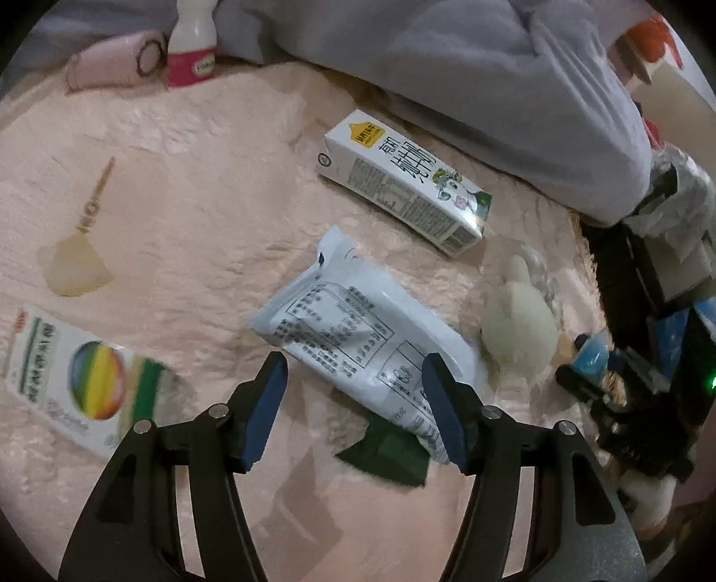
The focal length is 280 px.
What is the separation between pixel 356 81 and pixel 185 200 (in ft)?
0.633

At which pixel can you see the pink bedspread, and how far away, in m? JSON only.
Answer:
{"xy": [202, 215], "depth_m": 0.142}

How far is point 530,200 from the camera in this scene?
0.225m

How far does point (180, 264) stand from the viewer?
5.08 inches

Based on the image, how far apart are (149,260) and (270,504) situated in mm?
143

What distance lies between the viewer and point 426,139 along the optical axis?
0.721ft

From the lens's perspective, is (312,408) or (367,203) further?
(367,203)

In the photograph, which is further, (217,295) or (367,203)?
(367,203)

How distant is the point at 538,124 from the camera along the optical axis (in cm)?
14.8

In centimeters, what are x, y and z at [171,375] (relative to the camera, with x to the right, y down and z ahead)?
(-8.6, 3.9, 10.4)

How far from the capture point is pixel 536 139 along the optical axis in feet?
0.530

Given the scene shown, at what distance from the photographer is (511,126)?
0.163 m

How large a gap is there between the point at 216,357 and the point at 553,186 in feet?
0.990

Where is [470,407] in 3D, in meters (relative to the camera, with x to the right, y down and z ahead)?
(0.038, 0.037, 0.078)

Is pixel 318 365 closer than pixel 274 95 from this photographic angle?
Yes

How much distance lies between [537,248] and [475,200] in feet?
0.356

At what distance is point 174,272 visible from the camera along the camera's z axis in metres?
0.126

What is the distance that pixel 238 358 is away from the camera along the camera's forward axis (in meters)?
0.123

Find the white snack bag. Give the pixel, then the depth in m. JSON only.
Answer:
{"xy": [358, 336], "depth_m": 0.117}
